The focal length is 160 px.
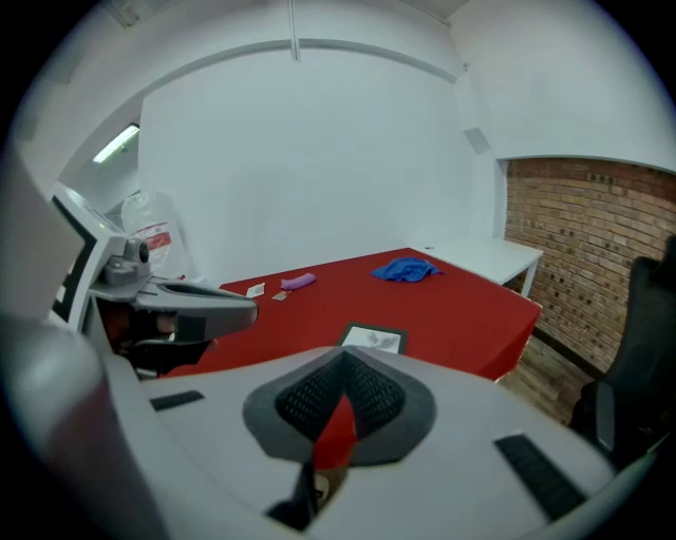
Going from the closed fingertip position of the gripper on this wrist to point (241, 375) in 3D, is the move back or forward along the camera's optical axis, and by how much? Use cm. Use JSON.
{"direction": "back", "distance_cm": 5.3}

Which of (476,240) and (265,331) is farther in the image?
(476,240)

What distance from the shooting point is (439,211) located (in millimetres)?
1006

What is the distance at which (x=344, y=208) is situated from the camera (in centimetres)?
85.8

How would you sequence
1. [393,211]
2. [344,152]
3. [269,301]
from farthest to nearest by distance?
[393,211], [344,152], [269,301]

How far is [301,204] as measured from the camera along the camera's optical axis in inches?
31.35

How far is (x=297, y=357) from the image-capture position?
0.089 meters

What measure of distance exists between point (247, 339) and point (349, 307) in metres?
0.323

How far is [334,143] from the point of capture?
730 mm

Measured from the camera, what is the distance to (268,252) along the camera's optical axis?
83.3 centimetres

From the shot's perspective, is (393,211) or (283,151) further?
(393,211)

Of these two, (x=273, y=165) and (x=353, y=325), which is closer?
(x=353, y=325)

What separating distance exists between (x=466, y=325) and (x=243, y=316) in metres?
0.475

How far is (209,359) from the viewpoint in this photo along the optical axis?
32.5cm

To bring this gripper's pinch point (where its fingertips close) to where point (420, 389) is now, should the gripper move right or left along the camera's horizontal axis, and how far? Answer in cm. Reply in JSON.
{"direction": "right", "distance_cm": 3.7}

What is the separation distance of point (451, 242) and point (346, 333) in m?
1.093

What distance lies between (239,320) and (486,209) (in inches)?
65.31

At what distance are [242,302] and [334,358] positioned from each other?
9.3 centimetres

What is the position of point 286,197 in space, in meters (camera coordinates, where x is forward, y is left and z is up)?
(0.768, 0.288, 0.369)

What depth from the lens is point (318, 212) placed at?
831 millimetres

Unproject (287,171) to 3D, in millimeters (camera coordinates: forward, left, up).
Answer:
(725, 279, 500)

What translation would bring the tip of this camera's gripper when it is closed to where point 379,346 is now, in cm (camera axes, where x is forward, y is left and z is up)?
(22.2, -9.0, -12.1)

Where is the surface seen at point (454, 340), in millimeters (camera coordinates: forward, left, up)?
(310, -264, -169)

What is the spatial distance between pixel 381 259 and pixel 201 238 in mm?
1022

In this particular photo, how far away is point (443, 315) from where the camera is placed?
39.3 cm

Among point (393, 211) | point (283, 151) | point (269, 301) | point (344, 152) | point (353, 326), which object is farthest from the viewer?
point (393, 211)

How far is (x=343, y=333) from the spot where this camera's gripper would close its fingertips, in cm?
29.7
